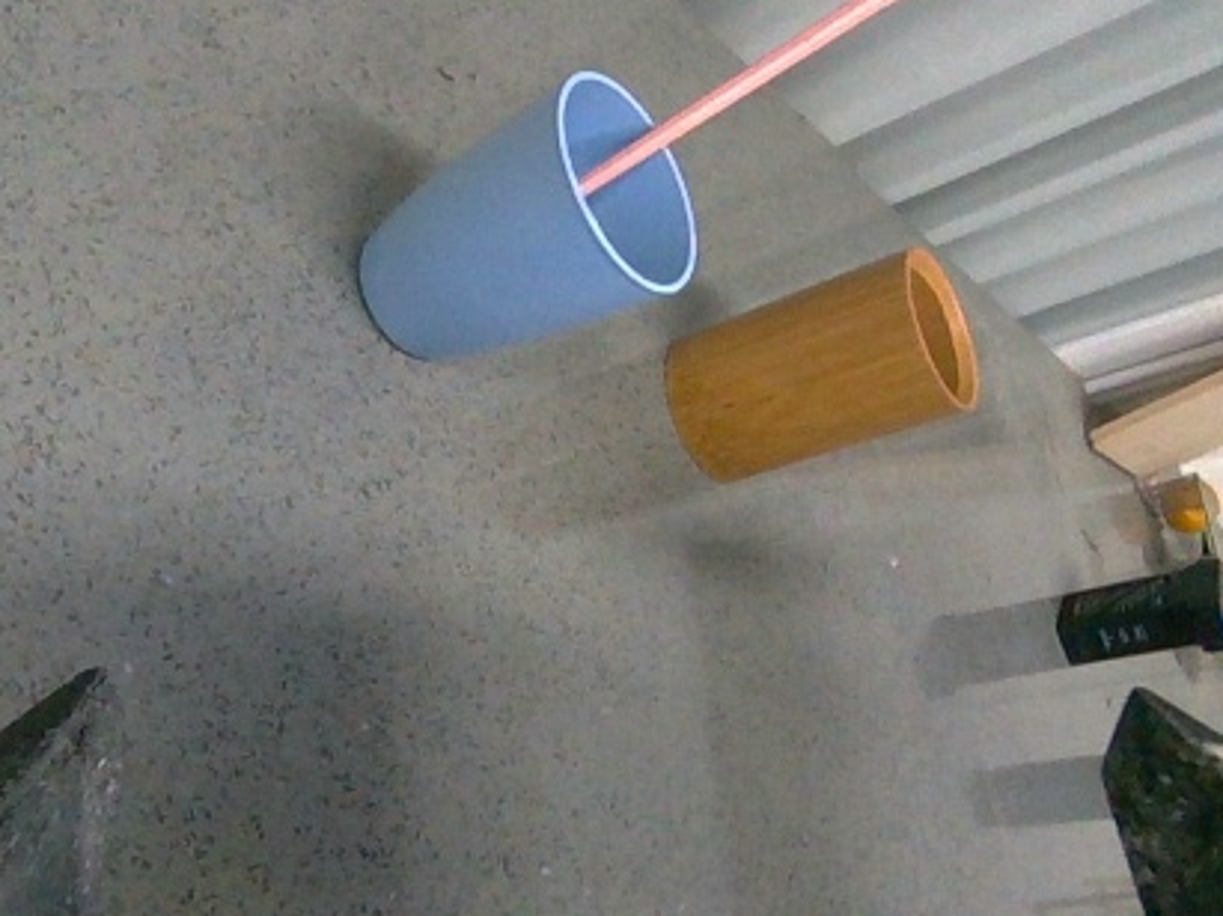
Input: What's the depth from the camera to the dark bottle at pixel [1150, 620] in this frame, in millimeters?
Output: 946 millimeters
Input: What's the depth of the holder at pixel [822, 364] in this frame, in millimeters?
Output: 541 millimeters
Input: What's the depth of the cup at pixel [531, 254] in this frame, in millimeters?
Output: 372 millimeters
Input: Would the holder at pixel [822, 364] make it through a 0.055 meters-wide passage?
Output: No
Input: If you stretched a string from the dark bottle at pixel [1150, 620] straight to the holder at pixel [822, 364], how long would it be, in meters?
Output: 0.582 meters
